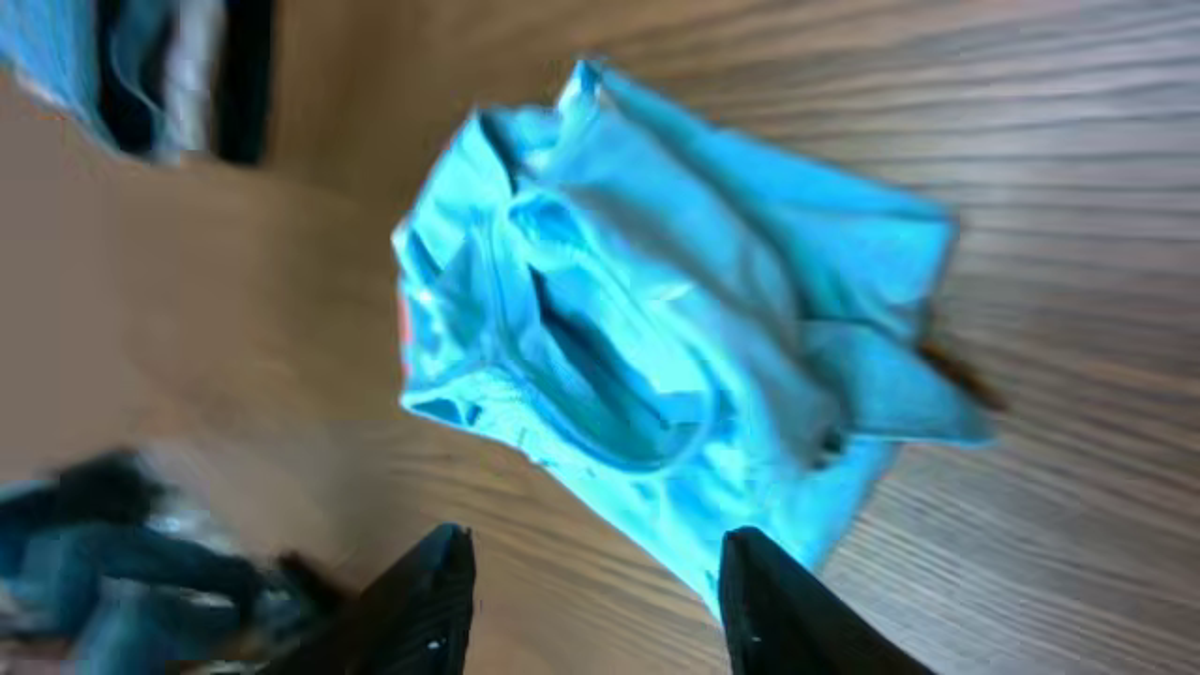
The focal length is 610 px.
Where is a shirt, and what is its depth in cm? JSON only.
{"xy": [655, 321], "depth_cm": 22.4}
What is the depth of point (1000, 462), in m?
0.228
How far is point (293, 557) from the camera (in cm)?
61.7
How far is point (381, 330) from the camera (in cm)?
45.2
